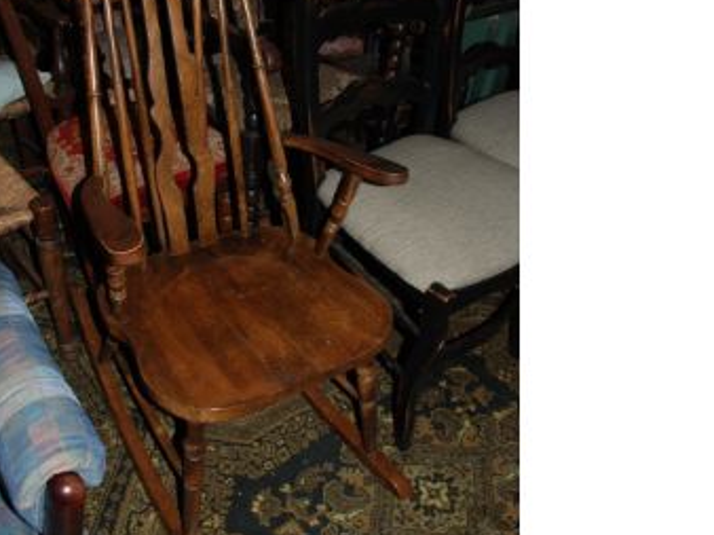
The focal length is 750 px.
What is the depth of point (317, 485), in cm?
159.6
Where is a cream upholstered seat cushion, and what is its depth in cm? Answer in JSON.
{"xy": [438, 214], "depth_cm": 151.3}
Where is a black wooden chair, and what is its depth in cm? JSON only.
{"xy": [446, 174], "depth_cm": 162.2}
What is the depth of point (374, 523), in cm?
153.3
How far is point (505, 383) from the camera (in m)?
1.826
